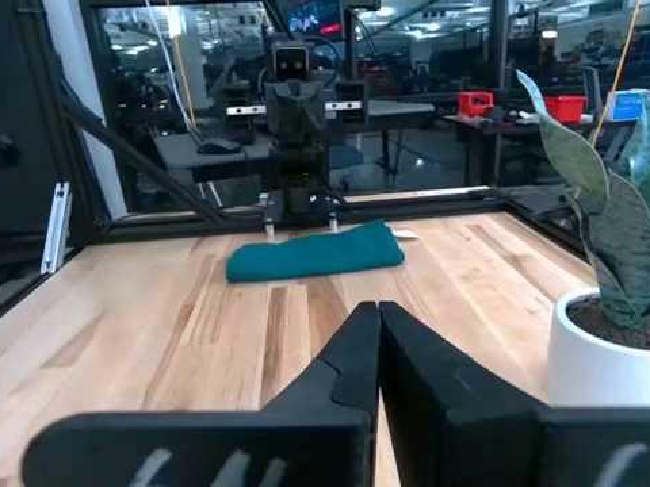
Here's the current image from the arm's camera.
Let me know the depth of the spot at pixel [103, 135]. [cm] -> About 67.5cm
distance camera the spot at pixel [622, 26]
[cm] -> About 312.2cm
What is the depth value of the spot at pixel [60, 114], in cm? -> About 66.1cm
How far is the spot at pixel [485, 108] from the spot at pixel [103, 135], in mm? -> About 2360mm
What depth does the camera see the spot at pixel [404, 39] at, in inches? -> About 142.6in
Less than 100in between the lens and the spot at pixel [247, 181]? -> Yes
